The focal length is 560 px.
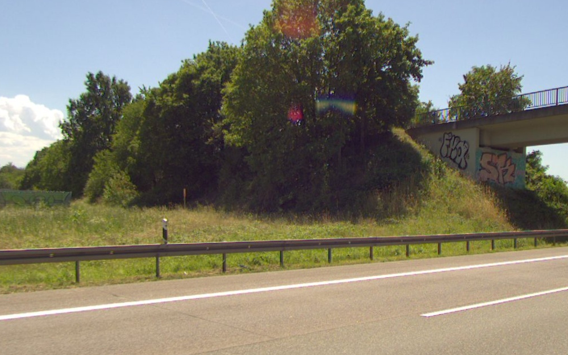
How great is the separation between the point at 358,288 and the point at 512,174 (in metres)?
32.9

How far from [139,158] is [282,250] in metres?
41.2

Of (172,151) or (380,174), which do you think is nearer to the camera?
(380,174)

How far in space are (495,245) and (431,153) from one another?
16301 millimetres

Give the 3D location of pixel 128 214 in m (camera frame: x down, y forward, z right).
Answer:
(1.83, 28.95, -8.00)

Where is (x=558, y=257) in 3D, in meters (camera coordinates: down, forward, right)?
(2.55, 18.47, 9.10)

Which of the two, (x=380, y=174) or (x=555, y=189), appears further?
(x=555, y=189)

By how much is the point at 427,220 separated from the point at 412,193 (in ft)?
13.2

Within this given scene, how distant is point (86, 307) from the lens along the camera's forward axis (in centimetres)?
886

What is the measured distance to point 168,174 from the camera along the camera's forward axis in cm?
7074

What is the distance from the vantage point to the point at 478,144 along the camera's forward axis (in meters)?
38.3

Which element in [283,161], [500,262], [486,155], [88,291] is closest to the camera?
[88,291]

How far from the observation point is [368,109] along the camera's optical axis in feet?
140

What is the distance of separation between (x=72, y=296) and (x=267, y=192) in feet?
97.3

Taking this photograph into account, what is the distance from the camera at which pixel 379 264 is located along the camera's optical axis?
15.7m

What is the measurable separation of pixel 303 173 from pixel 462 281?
30312mm

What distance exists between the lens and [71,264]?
1485 cm

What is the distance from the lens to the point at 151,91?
57019 millimetres

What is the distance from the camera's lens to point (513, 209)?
34.7 m

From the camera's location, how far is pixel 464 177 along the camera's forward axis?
1399 inches

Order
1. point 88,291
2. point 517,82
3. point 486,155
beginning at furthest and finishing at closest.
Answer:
point 517,82 → point 486,155 → point 88,291

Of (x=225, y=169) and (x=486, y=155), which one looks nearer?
(x=486, y=155)

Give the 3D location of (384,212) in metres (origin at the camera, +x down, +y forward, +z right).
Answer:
(1.98, 32.69, 5.88)
